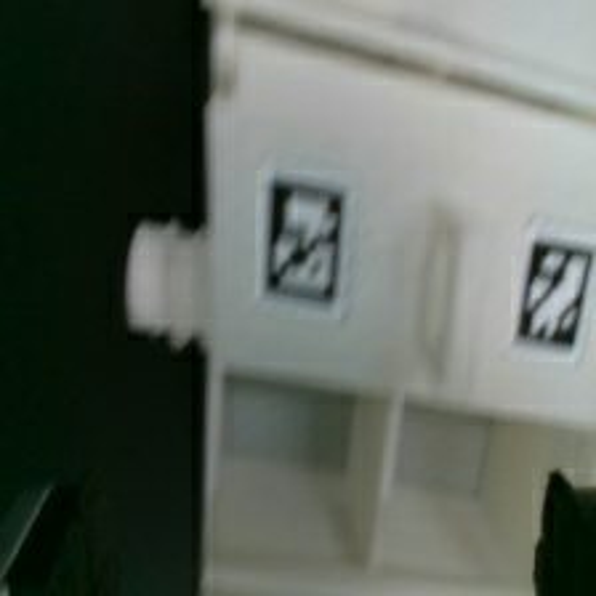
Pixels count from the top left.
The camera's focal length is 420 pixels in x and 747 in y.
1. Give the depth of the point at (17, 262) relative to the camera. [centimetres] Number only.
16.6
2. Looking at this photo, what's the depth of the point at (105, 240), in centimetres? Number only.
16.7
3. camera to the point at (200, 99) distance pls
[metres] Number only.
0.157
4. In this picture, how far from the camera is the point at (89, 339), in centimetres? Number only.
17.6
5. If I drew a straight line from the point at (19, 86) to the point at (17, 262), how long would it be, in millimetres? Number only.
40
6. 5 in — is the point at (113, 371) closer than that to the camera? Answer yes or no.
no
